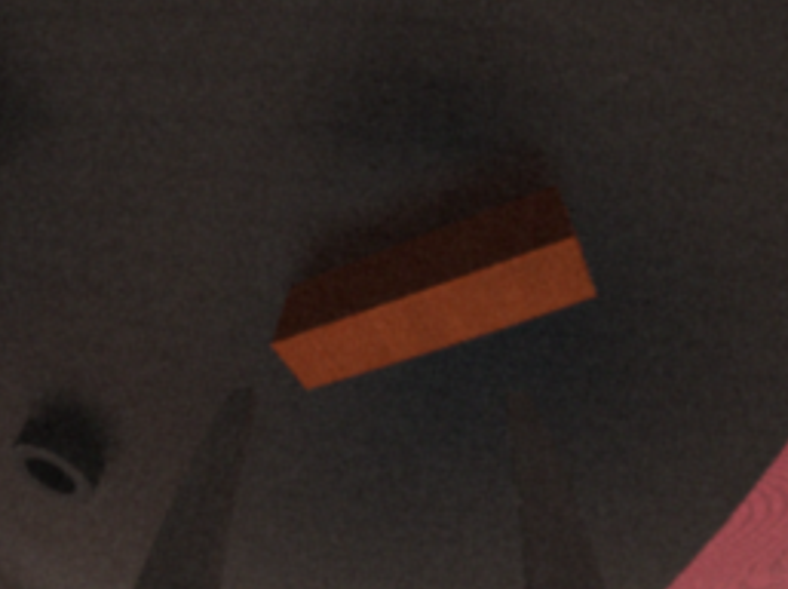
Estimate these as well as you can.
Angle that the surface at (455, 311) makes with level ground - 0 degrees
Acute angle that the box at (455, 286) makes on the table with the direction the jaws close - 25 degrees
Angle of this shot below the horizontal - 52 degrees
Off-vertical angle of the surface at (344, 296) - 0 degrees
